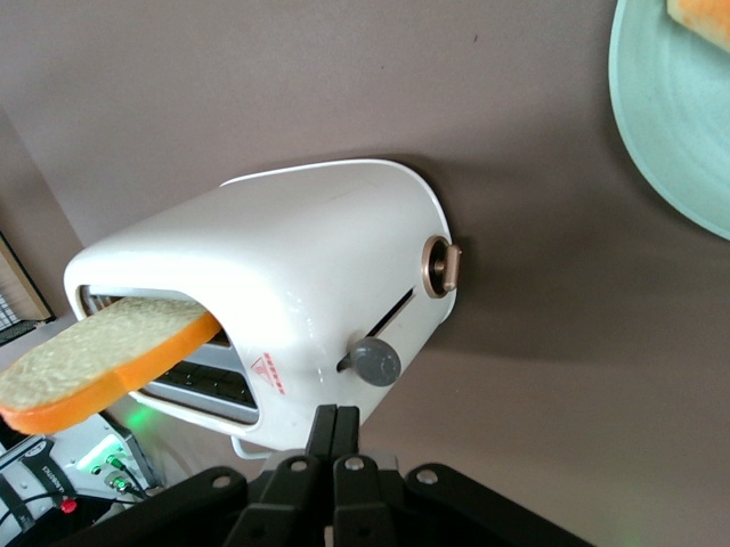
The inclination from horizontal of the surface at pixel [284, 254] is 82°.
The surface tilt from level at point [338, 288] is 88°.
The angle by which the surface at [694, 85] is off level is 2°.
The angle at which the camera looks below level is 47°.
